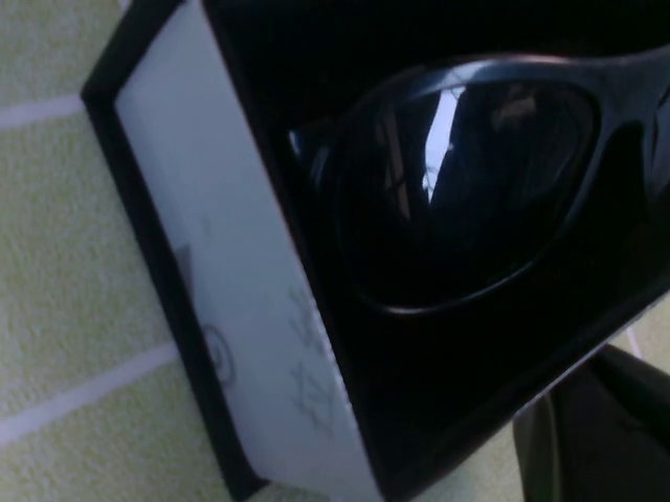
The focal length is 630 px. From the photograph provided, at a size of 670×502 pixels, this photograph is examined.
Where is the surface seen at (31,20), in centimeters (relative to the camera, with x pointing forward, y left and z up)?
(9.7, 4.6, 3.7)

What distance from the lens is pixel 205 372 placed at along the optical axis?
100 mm

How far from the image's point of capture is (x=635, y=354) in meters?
0.14

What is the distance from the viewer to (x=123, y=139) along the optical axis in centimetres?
9.6

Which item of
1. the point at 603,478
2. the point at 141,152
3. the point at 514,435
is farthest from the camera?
the point at 514,435

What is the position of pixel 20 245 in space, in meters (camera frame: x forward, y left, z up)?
(0.091, 0.044, 0.002)

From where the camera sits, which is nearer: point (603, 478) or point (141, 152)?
point (603, 478)

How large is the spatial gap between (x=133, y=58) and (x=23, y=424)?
5.2cm

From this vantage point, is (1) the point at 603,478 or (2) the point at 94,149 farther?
(2) the point at 94,149

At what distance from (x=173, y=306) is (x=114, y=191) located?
0.066ft

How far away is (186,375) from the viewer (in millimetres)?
100

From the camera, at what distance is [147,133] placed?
89 millimetres

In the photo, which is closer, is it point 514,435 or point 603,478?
point 603,478

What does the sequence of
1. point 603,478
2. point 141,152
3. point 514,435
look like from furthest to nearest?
point 514,435 → point 141,152 → point 603,478

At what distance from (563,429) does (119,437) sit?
0.06 meters

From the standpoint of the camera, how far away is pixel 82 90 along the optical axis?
3.82 inches

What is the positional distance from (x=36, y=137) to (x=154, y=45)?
29mm

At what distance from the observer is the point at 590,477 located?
2.82 inches

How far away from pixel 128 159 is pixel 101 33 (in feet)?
0.07

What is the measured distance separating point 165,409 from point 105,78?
50 millimetres

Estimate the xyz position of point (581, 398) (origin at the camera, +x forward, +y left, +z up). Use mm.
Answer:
(91, -36, -20)

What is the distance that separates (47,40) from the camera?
0.322 feet

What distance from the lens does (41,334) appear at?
91 millimetres
